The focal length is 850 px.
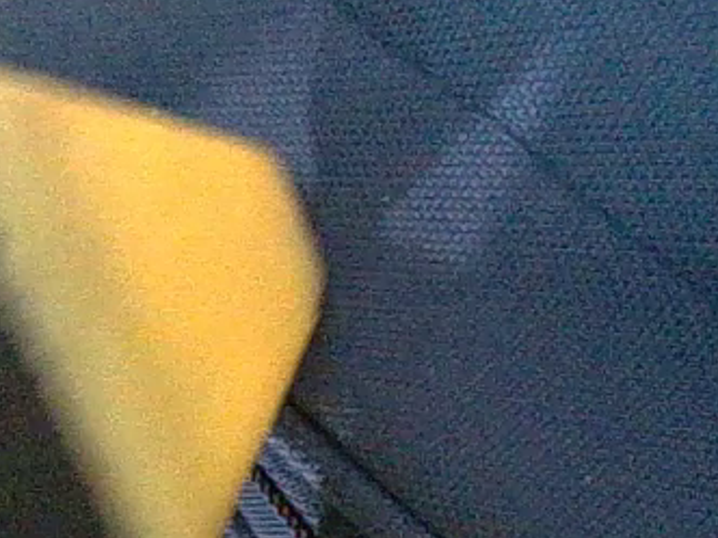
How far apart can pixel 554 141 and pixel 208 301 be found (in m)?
0.03

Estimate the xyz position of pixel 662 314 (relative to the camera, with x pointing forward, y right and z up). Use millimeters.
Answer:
(67, 24, -4)

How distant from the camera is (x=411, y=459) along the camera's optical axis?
0.243 ft

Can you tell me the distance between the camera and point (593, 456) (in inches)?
2.68

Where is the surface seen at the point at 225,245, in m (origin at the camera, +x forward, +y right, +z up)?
(0.067, -0.010, 0.002)

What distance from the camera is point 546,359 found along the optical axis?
71 mm

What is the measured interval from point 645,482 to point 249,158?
43 mm

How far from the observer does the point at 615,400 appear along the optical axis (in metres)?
0.07

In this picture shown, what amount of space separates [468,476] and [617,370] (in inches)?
0.61

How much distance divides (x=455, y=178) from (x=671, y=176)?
18 mm

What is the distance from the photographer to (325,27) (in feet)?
0.28

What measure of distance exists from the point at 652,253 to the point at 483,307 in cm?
1.4

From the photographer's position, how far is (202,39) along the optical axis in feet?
0.30

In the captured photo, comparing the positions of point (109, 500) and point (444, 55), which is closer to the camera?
point (109, 500)

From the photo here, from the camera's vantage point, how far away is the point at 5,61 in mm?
106

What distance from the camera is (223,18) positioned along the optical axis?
0.296 feet

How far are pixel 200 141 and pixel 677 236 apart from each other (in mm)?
38

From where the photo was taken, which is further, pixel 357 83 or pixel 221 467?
pixel 357 83

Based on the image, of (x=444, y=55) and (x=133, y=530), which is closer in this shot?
(x=133, y=530)

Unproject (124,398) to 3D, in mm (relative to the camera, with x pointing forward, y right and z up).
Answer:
(55, -15, -9)

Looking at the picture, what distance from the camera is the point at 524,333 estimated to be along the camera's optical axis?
0.07 metres
